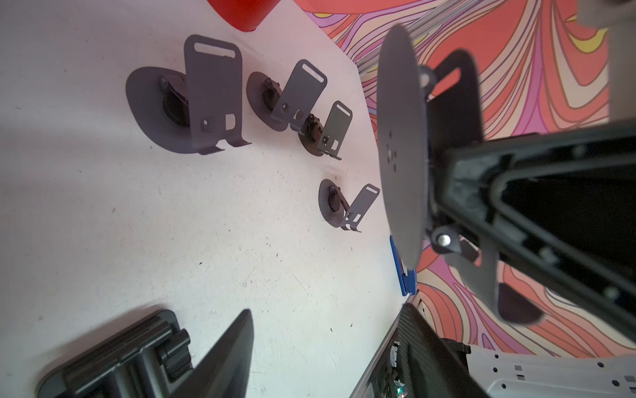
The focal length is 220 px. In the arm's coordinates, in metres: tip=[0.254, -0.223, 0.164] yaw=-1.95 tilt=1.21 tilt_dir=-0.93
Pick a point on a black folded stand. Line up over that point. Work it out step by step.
Black folded stand: at (114, 358)
Going straight down, the gripper lands at: (170, 317)
Gap right in the picture ≈ -0.030 m
Gap up in the picture ≈ -0.020 m
Picture right, in the arm's axes = (cos(yaw), sin(yaw)) = (cos(-1.95), sin(-1.95)) = (-0.370, -0.929)
Picture up, in the arm's axes = (-sin(yaw), cos(yaw)) = (0.929, -0.370)
Move = gap right × picture right + gap up × picture up = -0.030 × (-0.370, -0.929) + (-0.020) × (0.929, -0.370) = (-0.007, 0.035) m
New position = tip + move = (0.254, -0.223) + (-0.007, 0.035) = (0.247, -0.188) m
Length of the move = √((-0.007)² + 0.035²) = 0.036 m
Lined up before moving (within 0.02 m)? 0.036 ≥ 0.02, so no
